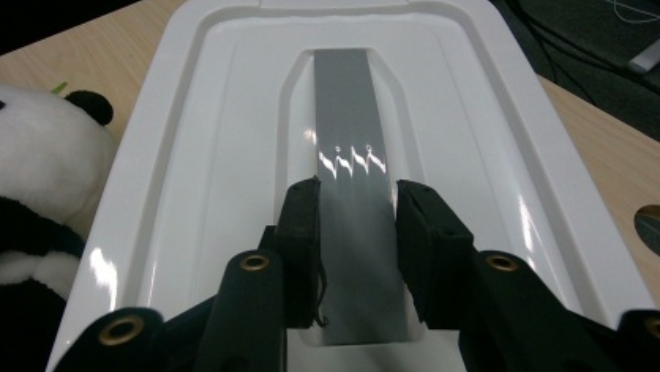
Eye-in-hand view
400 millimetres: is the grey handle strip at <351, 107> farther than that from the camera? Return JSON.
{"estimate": false}
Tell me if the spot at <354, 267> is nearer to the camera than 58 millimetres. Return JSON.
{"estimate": false}
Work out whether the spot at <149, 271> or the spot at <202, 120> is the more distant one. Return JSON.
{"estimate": "spot at <202, 120>"}
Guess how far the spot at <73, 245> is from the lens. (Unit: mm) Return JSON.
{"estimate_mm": 192}
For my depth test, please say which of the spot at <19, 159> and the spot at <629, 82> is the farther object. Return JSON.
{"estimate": "spot at <629, 82>"}
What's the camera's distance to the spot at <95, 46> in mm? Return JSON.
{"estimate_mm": 368}
